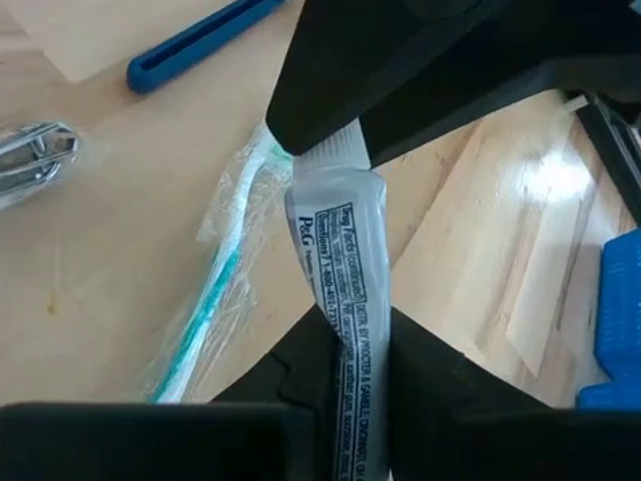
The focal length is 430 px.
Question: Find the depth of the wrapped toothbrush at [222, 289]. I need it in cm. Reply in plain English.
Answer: The range from the camera to the wrapped toothbrush at [222, 289] is 14.9 centimeters.

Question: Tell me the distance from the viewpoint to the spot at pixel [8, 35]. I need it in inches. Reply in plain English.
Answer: In this image, the depth of the spot at pixel [8, 35] is roughly 5.2 inches.

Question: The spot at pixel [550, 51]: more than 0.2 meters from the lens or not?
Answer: No.

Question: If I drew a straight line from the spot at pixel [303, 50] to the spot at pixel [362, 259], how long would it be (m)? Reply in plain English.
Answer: The distance separating the spot at pixel [303, 50] and the spot at pixel [362, 259] is roughly 0.042 meters.

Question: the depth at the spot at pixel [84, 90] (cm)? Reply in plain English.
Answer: The spot at pixel [84, 90] is at a depth of 14.1 centimeters.

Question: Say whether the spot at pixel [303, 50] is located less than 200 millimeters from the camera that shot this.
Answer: Yes.

